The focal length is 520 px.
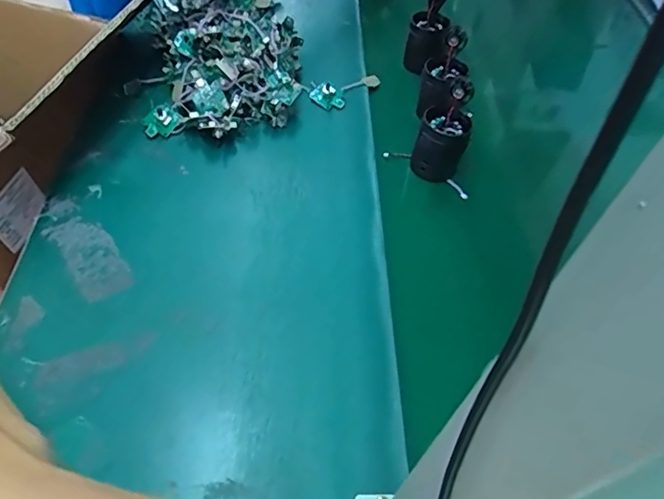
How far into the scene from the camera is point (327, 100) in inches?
25.55

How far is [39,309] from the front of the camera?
1.472 feet

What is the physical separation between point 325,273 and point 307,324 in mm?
55

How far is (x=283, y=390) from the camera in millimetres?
423

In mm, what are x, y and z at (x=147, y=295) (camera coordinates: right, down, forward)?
(-168, 41, 468)

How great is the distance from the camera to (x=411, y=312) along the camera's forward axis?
3.473 ft

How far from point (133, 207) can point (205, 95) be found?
0.17m

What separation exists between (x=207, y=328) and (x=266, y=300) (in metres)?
0.06

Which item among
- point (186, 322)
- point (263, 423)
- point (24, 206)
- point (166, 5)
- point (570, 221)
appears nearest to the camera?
point (570, 221)

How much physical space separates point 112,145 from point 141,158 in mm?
43

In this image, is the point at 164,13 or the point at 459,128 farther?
the point at 164,13

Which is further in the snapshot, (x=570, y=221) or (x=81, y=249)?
(x=81, y=249)

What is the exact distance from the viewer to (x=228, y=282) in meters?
0.49

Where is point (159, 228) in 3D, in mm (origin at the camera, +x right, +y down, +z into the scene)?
(-172, -21, 515)

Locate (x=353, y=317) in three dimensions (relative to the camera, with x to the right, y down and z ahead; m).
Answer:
(0.019, 0.061, 0.462)

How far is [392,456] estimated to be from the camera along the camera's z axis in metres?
0.39

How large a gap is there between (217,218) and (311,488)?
0.899 feet

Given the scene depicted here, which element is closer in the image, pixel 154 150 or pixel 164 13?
pixel 154 150

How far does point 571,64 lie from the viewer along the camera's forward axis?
945mm

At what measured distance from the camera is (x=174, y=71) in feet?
2.12

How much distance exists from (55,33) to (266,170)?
0.48m

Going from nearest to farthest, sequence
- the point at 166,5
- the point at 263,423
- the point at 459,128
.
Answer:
the point at 263,423 → the point at 459,128 → the point at 166,5

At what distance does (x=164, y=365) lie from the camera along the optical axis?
42.7 cm
